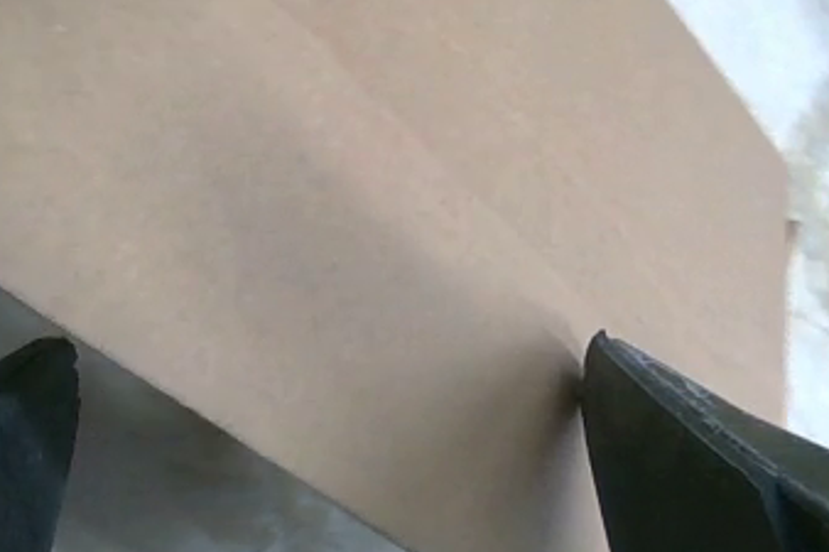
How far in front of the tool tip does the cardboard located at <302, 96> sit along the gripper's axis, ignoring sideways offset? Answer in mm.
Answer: 10mm in the pointing direction.
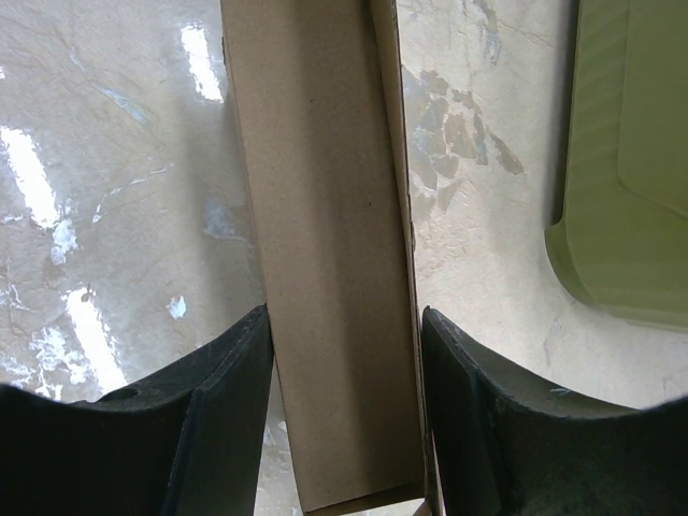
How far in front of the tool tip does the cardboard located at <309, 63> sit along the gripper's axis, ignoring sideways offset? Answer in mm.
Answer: 50mm in the pointing direction.
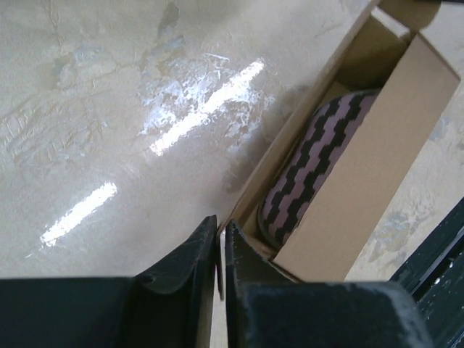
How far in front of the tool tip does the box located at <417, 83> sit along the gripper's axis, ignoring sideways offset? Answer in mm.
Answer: 86mm in the pointing direction.
